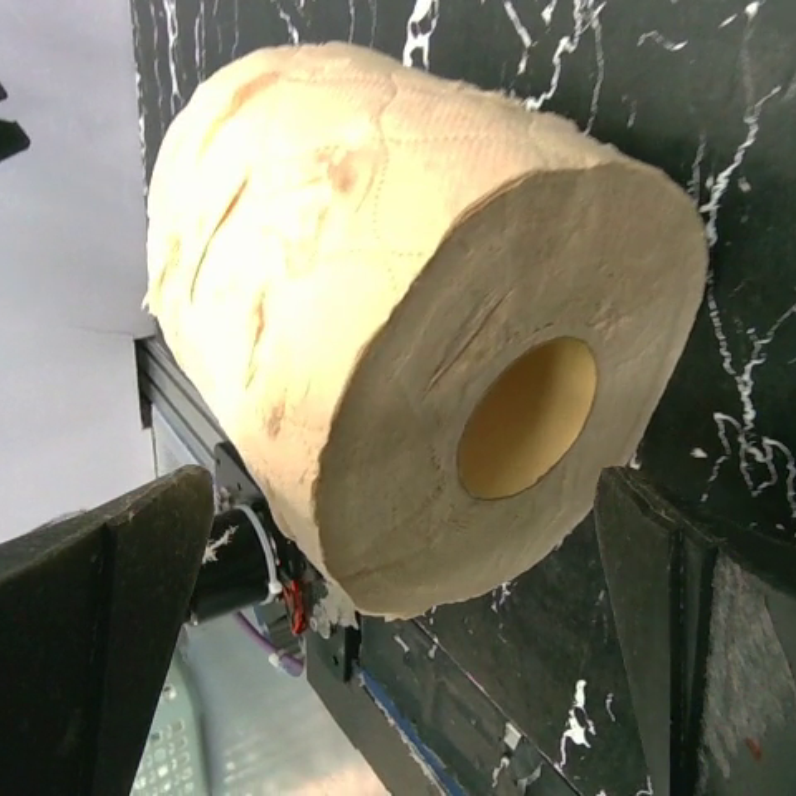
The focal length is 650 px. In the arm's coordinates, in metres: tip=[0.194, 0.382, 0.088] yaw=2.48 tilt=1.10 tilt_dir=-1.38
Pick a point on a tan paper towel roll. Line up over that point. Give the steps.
Tan paper towel roll: pixel (425, 297)
Spot straight below the gripper: (609, 428)
Offset right in the image: about 0.034 m (measured in the arm's xy plane; from this camera angle, the point appears left of the landing spot)
Offset up in the image: about 0.044 m
Image right, in the arm's axes = (cos(yaw), sin(yaw)) = (cos(2.48), sin(2.48)) = (-0.789, 0.614)
Image up, in the arm's axes = (-sin(yaw), cos(yaw)) = (-0.614, -0.789)
Move = offset right * image right + offset up * image up = 0.034 * (-0.789, 0.614) + 0.044 * (-0.614, -0.789) = (-0.054, -0.014) m
Target = tip + move = (0.194, 0.382) + (-0.054, -0.014) = (0.140, 0.368) m
Length of the move = sqrt((-0.054)^2 + (-0.014)^2) = 0.056 m
Lined up before the move (within 0.02 m)? 0.056 >= 0.02, so no
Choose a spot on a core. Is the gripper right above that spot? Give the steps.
Core: pixel (531, 415)
Spot straight below the gripper: (609, 428)
Offset right in the image: about 0.017 m (measured in the arm's xy plane; from this camera angle, the point appears left of the landing spot)
Offset up in the image: about 0.014 m
Image right, in the arm's axes = (cos(yaw), sin(yaw)) = (cos(2.48), sin(2.48)) = (-0.789, 0.614)
Image up, in the arm's axes = (-sin(yaw), cos(yaw)) = (-0.614, -0.789)
Move = offset right * image right + offset up * image up = 0.017 * (-0.789, 0.614) + 0.014 * (-0.614, -0.789) = (-0.022, -0.001) m
Target = tip + move = (0.194, 0.382) + (-0.022, -0.001) = (0.172, 0.381) m
Length of the move = sqrt((-0.022)^2 + (-0.001)^2) = 0.022 m
Lined up (within 0.02 m)? 0.022 >= 0.02, so no
